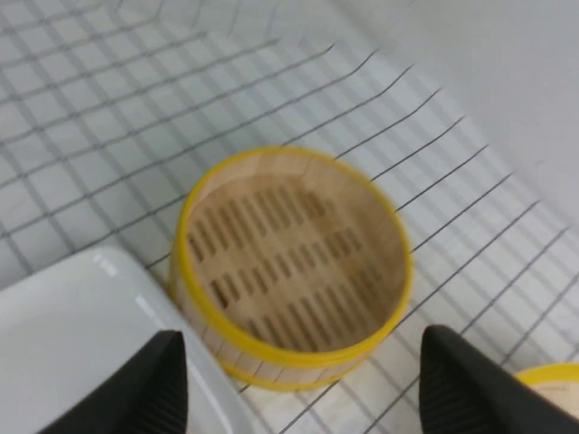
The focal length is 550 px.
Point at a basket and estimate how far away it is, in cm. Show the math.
Location: (291, 270)
Endpoints: (216, 166), (363, 360)
Span in pixels = sqrt((363 - 216)**2 + (360 - 166)**2) = 243 px
Actual span ~ 22.1 cm
Distance from the camera = focal length * actual span / span in pixels = 550 * 22.1 / 243 = 50.0 cm
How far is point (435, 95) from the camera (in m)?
0.751
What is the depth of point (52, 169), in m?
0.545
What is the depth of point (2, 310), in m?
0.446
